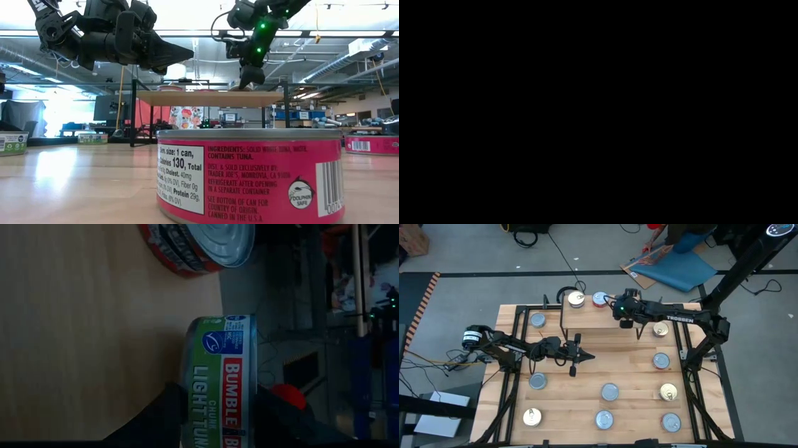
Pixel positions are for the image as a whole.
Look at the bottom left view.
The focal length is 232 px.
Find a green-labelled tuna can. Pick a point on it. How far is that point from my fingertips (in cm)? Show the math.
Where the fingertips would meet: at (211, 392), depth: about 10.9 cm
Green-labelled tuna can: at (219, 391), depth: about 9.2 cm
Ahead = object depth - fingertip depth = 9.2 - 10.9 = -1.7 cm
Right of the fingertips: about 0.2 cm
Down from the fingertips: about -0.3 cm
Straight-line distance = sqrt(ahead^2 + right^2 + down^2) = sqrt((-1.7)^2 + 0.2^2 + (-0.3)^2) = 1.7 cm
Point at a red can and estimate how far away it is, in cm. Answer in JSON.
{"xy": [194, 246], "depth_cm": 12.8}
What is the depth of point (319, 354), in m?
3.14
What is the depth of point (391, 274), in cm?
241.1
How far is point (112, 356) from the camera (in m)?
0.12
